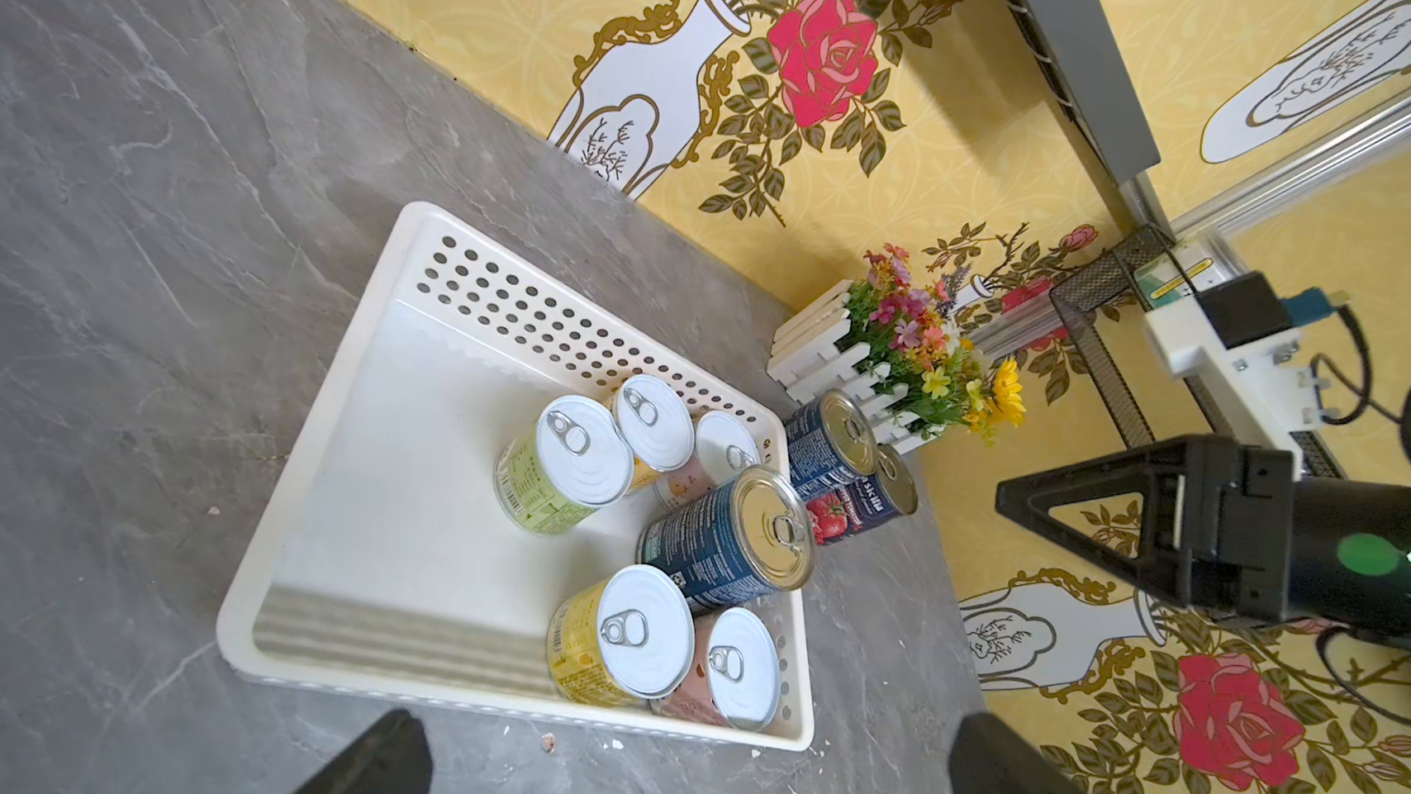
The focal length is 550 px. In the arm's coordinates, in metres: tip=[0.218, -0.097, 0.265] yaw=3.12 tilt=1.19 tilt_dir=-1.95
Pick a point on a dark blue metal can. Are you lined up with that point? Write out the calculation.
Dark blue metal can: pixel (734, 545)
Spot straight below the gripper: (317, 793)
Offset right in the image ≈ 0.182 m
Offset up in the image ≈ 0.132 m
Image right, in the arm's axes = (cos(yaw), sin(yaw)) = (cos(3.12), sin(3.12)) = (-1.000, 0.022)
Image up, in the arm's axes = (-sin(yaw), cos(yaw)) = (-0.022, -1.000)
Move = offset right × image right + offset up × image up = 0.182 × (-1.000, 0.022) + 0.132 × (-0.022, -1.000) = (-0.185, -0.128) m
Goal = tip + move = (0.218, -0.097) + (-0.185, -0.128) = (0.033, -0.225) m
Length of the move = √((-0.185)² + (-0.128)²) = 0.225 m
Lined up (within 0.02 m)? 0.225 ≥ 0.02, so no
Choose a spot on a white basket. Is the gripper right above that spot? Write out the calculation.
White basket: pixel (392, 594)
Spot straight below the gripper: (317, 793)
Offset right in the image ≈ 0.009 m
Offset up in the image ≈ 0.091 m
Image right, in the arm's axes = (cos(yaw), sin(yaw)) = (cos(3.12), sin(3.12)) = (-1.000, 0.022)
Image up, in the arm's axes = (-sin(yaw), cos(yaw)) = (-0.022, -1.000)
Move = offset right × image right + offset up × image up = 0.009 × (-1.000, 0.022) + 0.091 × (-0.022, -1.000) = (-0.011, -0.091) m
Goal = tip + move = (0.218, -0.097) + (-0.011, -0.091) = (0.207, -0.188) m
Length of the move = √((-0.011)² + (-0.091)²) = 0.092 m
Lined up (within 0.02 m)? 0.092 ≥ 0.02, so no
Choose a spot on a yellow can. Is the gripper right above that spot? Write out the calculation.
Yellow can: pixel (619, 639)
Spot straight below the gripper: (317, 793)
Offset right in the image ≈ 0.125 m
Offset up in the image ≈ 0.076 m
Image right, in the arm's axes = (cos(yaw), sin(yaw)) = (cos(3.12), sin(3.12)) = (-1.000, 0.022)
Image up, in the arm's axes = (-sin(yaw), cos(yaw)) = (-0.022, -1.000)
Move = offset right × image right + offset up × image up = 0.125 × (-1.000, 0.022) + 0.076 × (-0.022, -1.000) = (-0.127, -0.073) m
Goal = tip + move = (0.218, -0.097) + (-0.127, -0.073) = (0.091, -0.170) m
Length of the move = √((-0.127)² + (-0.073)²) = 0.146 m
Lined up (within 0.02 m)? 0.146 ≥ 0.02, so no
